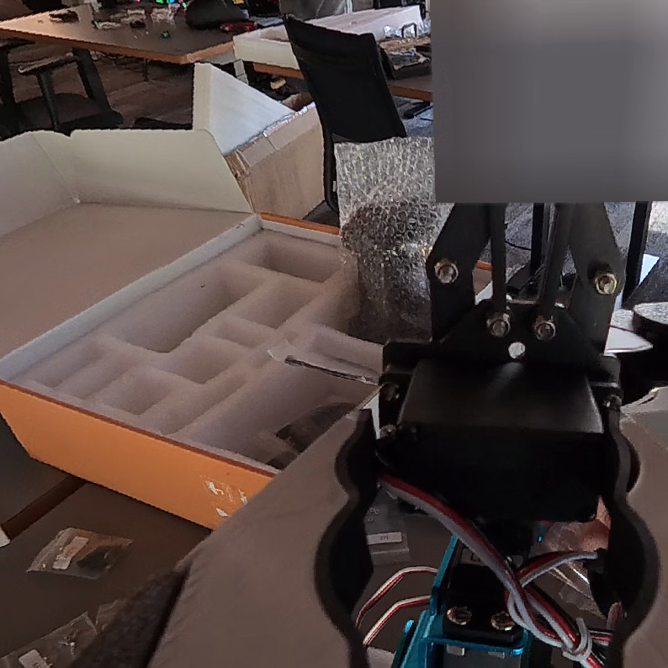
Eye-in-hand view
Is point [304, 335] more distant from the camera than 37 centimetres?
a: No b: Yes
b: Yes
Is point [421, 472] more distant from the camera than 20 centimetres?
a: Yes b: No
b: No
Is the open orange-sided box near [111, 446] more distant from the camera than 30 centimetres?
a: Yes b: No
a: Yes
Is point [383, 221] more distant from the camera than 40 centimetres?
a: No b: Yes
b: Yes
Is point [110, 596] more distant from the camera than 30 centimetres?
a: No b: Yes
b: Yes
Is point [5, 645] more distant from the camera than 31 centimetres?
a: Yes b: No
a: Yes
